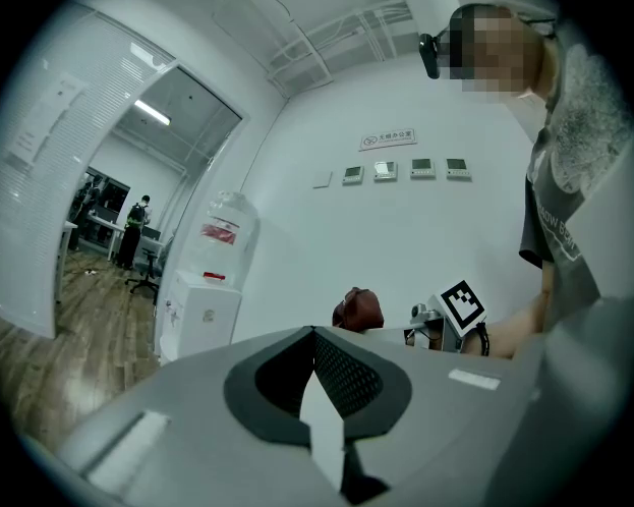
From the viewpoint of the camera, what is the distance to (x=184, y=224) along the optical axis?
96.2 centimetres

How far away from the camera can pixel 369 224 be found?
50.7 cm

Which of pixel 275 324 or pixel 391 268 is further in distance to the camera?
pixel 275 324

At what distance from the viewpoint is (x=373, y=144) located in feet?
1.953

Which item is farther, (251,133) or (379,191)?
(251,133)

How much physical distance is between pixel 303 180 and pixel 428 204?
1.922ft

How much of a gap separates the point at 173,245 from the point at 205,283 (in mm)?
700

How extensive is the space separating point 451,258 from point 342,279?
1.099 feet

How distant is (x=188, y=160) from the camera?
1.054 m

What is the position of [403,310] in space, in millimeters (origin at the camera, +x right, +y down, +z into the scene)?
(240, 157, 382)

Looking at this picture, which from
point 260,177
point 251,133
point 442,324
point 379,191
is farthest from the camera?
point 251,133

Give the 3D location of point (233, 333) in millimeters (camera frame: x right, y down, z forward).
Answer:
(-439, 424, 699)

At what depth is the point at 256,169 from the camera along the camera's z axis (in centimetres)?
111.1

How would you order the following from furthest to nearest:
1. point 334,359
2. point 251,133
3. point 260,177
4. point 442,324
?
1. point 251,133
2. point 260,177
3. point 442,324
4. point 334,359

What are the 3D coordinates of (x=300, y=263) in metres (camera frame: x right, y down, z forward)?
(-0.065, 0.039, 0.610)

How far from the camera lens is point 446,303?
15.0cm

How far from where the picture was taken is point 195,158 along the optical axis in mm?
1087

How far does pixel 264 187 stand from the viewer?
946mm

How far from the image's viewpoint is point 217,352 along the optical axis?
6.6 centimetres

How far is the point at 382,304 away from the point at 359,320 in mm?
282

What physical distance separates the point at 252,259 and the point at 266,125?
149.8cm

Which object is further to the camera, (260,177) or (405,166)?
(260,177)

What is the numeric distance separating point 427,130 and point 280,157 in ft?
2.983
